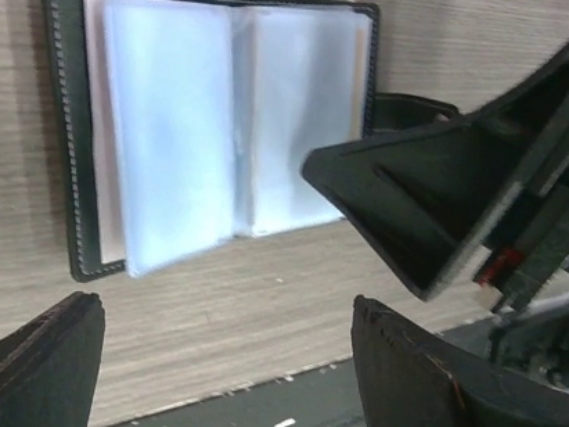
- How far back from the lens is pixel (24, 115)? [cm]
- The depth is 18.8 cm.
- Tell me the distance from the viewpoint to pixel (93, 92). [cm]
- I'd estimate 18.5 cm.
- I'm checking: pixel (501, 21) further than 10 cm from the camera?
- Yes
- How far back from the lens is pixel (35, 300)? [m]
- 0.206 m, roughly.
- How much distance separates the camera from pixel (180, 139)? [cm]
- I'd estimate 20.5 cm.
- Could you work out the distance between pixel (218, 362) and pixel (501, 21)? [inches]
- ~9.6 in
